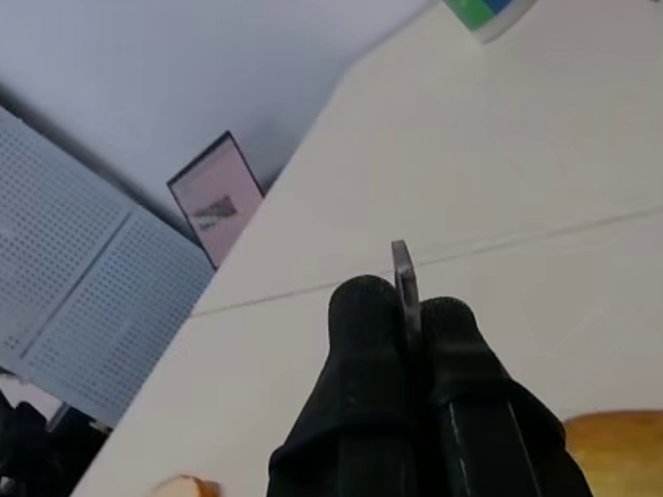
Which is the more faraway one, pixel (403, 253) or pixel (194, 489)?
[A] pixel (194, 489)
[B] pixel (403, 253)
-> A
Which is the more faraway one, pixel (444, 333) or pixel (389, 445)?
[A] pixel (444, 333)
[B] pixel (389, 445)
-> A
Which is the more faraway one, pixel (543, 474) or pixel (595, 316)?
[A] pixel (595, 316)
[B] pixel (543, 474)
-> A
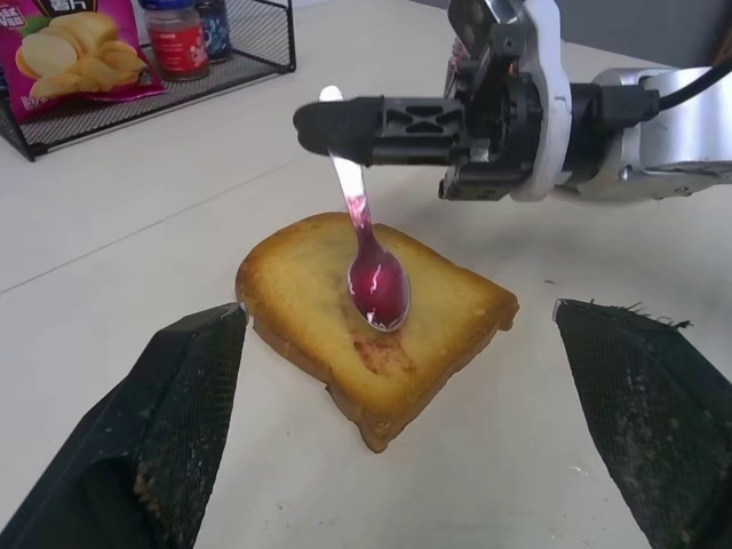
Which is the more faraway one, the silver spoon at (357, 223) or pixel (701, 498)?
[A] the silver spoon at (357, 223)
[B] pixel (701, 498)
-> A
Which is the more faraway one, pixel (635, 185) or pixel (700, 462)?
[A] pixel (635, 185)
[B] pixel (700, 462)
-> A
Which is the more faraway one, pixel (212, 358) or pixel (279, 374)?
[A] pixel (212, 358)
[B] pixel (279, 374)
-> B
